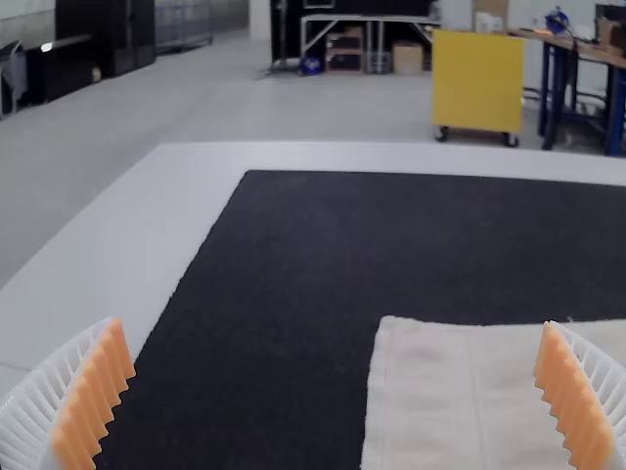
Estimate depth: pixel (250, 23). In m, please. Digits only. -> 8.77
I need the depth offset of pixel (34, 164) relative to pixel (258, 326), please. In m, please. Digits only. -> 3.04
How far back from the lens is pixel (50, 204) in m? Digits only. -> 2.82
What depth would a depth sensor at the camera report for pixel (188, 334) in m? Digits only. -> 0.48
From where the camera is, is pixel (128, 153) the more distant one compared to pixel (483, 453)? Return a boolean. -> true
How far is pixel (188, 334) located from pixel (34, 164) in m? Digits only. -> 3.85
